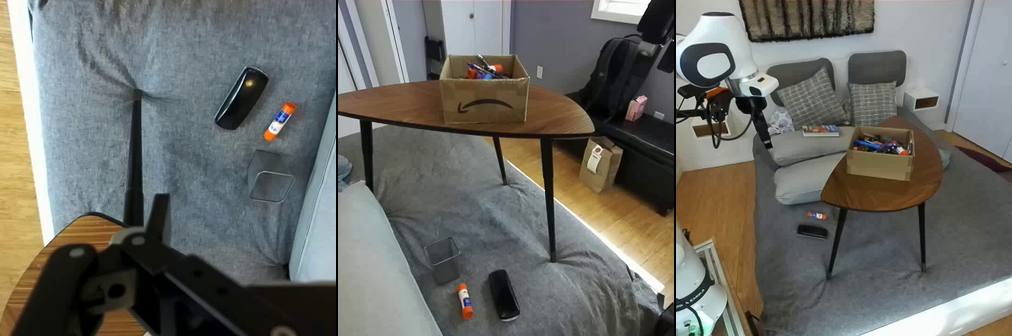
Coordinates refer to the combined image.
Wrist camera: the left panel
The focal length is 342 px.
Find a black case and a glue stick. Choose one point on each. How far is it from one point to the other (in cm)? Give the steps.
Black case: at (242, 98), depth: about 76.4 cm
Glue stick: at (279, 121), depth: about 80.1 cm
Gap across the image: about 10.2 cm
Depth gap = 80.1 - 76.4 = 3.7 cm
Total distance = sqrt(gap across the image^2 + depth gap^2) = sqrt(10.2^2 + 3.7^2) = 10.9 cm
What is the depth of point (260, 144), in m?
0.862
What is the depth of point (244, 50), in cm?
73.5
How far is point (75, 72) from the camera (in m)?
0.735
